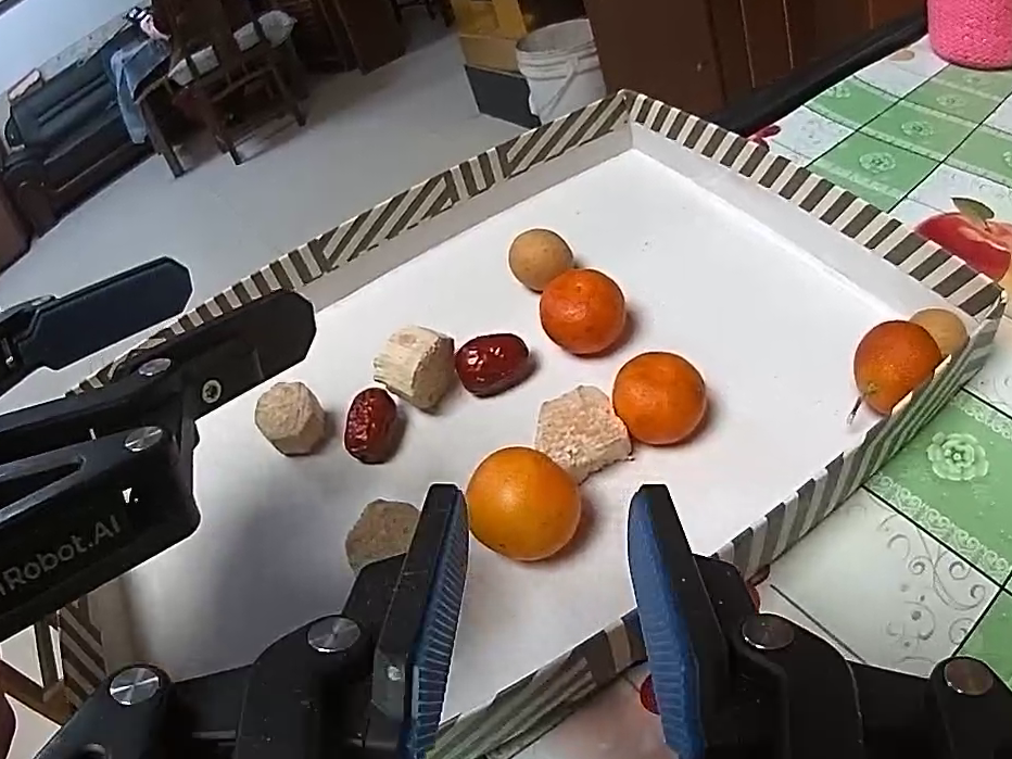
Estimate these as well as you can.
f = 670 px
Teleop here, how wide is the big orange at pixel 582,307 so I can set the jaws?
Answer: 0.032m
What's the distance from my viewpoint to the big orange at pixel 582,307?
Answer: 0.243m
